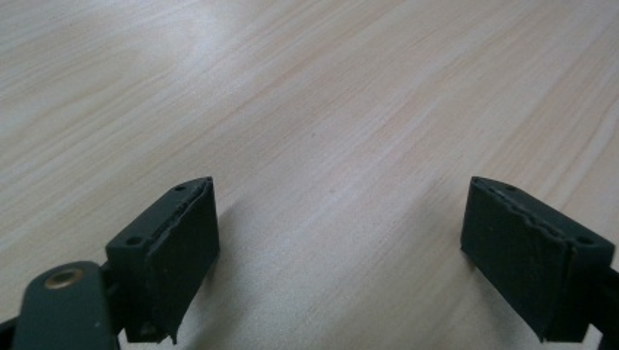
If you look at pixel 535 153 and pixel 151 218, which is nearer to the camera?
pixel 151 218

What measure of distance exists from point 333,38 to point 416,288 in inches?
4.65

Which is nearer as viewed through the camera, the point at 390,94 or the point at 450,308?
the point at 450,308

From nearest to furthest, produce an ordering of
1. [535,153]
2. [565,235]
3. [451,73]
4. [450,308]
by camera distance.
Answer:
[565,235]
[450,308]
[535,153]
[451,73]

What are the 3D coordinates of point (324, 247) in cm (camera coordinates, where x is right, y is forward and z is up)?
(0.5, 10.7, -2.4)

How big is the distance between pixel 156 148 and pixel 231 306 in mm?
69

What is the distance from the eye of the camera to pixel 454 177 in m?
0.119

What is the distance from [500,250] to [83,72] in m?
0.177

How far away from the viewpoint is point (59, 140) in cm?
12.6

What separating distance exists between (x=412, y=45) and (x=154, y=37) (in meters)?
0.126

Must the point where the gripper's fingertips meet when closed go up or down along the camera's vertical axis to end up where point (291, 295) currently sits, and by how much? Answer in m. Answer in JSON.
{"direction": "down", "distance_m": 0.030}

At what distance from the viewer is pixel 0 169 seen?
0.393 ft

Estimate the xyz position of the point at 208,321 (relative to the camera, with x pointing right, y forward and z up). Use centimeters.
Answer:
(-3.1, 9.6, -4.4)

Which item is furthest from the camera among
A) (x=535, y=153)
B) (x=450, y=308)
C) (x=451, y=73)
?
(x=451, y=73)

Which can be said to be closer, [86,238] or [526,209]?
[526,209]

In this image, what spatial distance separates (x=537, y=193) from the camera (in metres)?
0.116

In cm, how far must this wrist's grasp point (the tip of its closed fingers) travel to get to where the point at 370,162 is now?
2.0

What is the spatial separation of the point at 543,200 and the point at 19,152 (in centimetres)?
20.0

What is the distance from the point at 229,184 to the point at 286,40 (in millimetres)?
80

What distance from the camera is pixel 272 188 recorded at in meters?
0.117

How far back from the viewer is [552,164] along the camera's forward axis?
122 mm

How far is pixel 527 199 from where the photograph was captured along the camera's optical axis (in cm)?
7.6

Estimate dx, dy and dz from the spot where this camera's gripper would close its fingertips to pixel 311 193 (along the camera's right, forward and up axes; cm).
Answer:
(-0.9, 0.2, 0.1)

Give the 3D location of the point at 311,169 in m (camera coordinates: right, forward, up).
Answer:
(0.001, 0.120, 0.002)

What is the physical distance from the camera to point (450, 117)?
0.132m

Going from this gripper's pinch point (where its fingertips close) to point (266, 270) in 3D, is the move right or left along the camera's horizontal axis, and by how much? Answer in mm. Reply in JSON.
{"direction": "left", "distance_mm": 24}

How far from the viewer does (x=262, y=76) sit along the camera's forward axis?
0.143m
